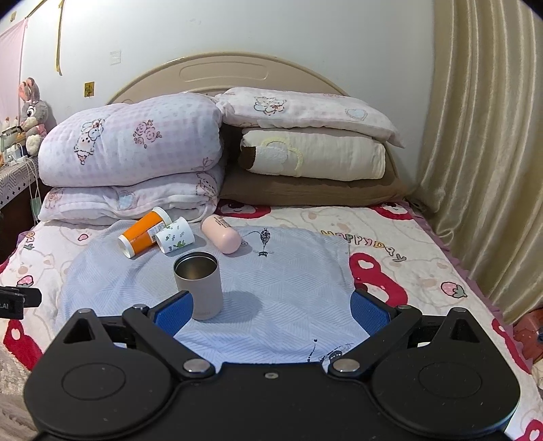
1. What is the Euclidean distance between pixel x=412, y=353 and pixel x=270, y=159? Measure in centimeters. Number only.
71.2
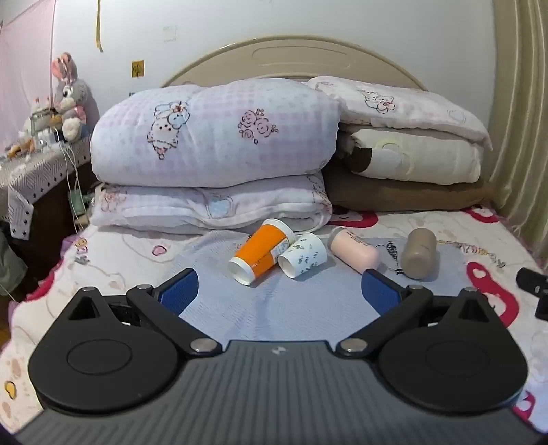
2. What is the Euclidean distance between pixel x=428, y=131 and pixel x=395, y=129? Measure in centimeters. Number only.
11.9
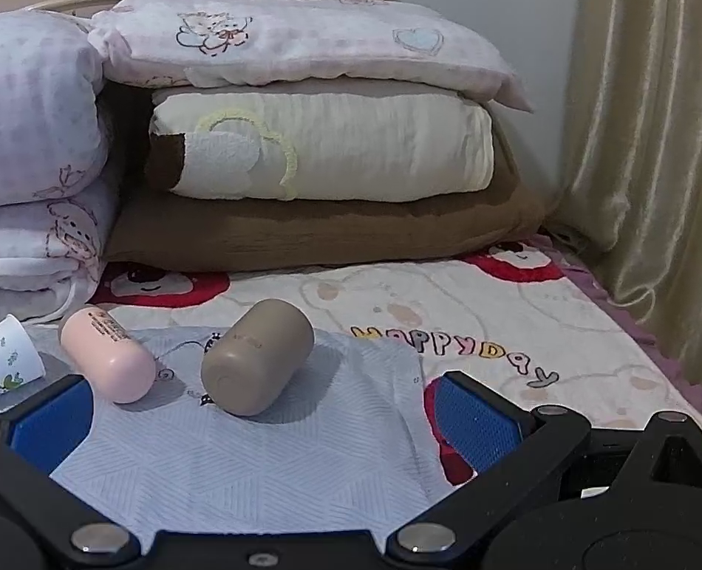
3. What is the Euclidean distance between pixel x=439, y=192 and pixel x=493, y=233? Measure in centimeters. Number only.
11.4
